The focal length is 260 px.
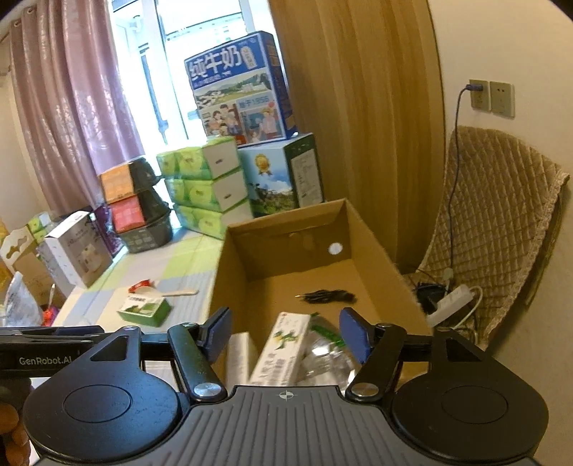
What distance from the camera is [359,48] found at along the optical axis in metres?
0.579

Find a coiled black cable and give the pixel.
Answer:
(328, 296)

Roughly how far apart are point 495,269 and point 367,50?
682mm

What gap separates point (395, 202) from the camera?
2.786ft

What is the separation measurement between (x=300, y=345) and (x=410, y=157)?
729 millimetres

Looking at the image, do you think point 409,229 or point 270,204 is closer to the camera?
point 270,204

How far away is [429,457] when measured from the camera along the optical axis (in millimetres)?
34

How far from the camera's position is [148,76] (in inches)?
52.33

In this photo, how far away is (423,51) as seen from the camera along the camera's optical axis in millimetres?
576

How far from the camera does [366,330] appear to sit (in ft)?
0.317

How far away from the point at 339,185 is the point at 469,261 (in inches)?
17.97

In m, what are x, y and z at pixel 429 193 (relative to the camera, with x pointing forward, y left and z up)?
(0.842, -0.507, 0.194)

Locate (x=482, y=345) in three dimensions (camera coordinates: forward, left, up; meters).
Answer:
(0.566, -0.546, -0.269)

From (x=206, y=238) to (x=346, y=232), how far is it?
40.0cm

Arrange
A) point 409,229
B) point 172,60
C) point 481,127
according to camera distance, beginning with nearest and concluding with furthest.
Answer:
point 481,127 → point 409,229 → point 172,60

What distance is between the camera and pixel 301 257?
19.65 inches

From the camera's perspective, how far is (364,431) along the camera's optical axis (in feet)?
0.141

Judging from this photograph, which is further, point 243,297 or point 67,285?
point 67,285
